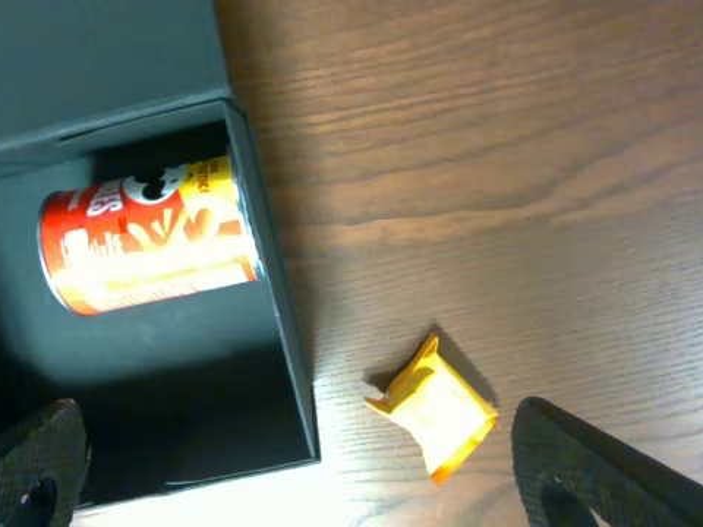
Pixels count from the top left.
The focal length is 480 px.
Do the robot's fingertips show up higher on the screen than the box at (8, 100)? No.
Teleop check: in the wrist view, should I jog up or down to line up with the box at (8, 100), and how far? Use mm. up: 49
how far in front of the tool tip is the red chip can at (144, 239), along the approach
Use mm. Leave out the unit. 134
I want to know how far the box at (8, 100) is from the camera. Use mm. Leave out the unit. 210
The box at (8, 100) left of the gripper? Yes.
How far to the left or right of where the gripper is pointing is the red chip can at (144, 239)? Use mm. left: 70
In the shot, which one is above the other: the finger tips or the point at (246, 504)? The finger tips.
